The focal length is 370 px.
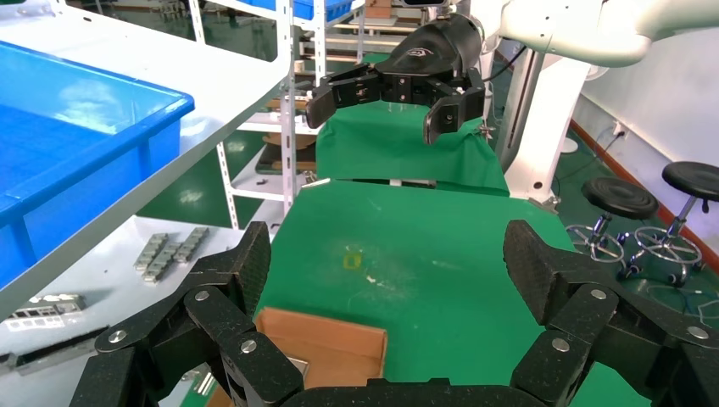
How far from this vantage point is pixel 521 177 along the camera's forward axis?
1.879 m

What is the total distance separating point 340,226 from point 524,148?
4.586ft

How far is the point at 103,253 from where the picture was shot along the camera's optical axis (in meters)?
0.819

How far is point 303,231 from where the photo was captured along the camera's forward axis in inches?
28.89

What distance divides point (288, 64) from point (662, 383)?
0.604 metres

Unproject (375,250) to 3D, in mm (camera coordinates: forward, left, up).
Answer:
(697, -28, -80)

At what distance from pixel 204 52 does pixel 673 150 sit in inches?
111.85

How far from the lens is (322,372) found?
19.08 inches

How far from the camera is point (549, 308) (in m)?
0.125

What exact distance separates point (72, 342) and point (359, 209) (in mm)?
562

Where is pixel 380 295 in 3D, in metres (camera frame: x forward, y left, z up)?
(0.604, -0.032, -0.143)

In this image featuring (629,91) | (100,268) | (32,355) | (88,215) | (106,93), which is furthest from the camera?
(629,91)

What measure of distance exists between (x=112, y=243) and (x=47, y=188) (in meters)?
0.752

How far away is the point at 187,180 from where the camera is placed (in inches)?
96.05

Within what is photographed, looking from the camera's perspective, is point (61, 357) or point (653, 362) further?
point (61, 357)

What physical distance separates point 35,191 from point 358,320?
43.4 centimetres

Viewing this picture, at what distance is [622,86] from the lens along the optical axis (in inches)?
112.16

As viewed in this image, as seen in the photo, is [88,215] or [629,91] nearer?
[88,215]

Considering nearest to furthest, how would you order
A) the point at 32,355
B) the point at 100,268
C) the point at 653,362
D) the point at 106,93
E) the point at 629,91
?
the point at 653,362
the point at 106,93
the point at 32,355
the point at 100,268
the point at 629,91

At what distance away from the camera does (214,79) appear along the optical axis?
543 mm

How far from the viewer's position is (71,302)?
679mm

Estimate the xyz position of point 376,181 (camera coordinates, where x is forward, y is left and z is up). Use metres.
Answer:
(1.423, -0.060, 0.101)

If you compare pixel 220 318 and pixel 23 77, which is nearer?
pixel 220 318
